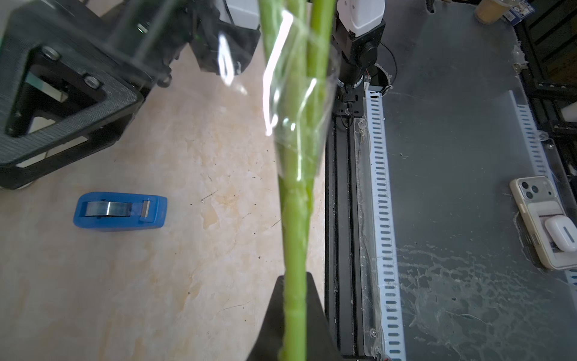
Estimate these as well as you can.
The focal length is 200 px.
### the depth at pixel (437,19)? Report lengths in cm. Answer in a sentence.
I'd estimate 56.3 cm.

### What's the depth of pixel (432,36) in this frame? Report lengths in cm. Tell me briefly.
Around 54.2 cm.

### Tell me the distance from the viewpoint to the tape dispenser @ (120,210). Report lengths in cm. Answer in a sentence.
It's 32.5 cm away.

